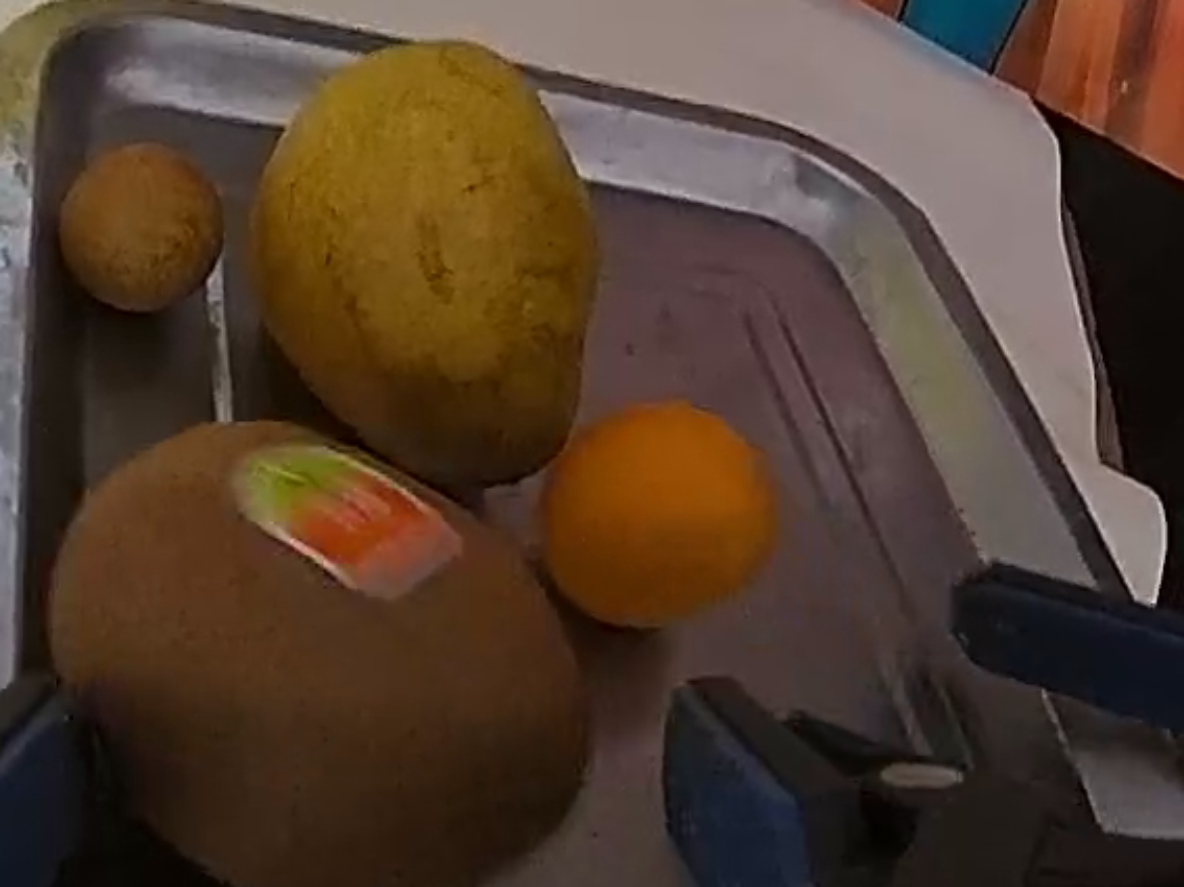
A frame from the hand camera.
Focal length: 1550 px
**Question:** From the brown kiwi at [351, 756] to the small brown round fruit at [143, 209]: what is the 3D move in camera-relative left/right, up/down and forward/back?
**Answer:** left 3 centimeters, then up 6 centimeters, then forward 10 centimeters

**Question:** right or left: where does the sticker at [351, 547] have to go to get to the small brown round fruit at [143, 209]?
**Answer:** left

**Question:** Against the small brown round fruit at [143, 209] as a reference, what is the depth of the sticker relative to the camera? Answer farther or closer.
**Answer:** closer

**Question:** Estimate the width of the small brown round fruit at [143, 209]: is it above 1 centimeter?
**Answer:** yes

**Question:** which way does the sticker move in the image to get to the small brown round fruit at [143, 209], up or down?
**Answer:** up

